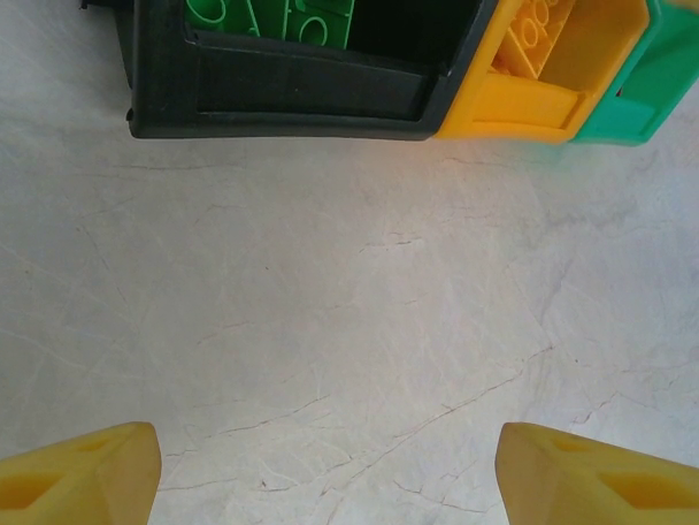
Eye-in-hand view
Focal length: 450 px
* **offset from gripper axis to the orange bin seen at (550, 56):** 127 millimetres to the right and 74 millimetres up
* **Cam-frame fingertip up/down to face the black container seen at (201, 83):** up
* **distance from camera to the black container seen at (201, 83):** 118 millimetres
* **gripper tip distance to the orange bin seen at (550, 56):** 258 millimetres
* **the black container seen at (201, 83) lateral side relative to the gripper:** left
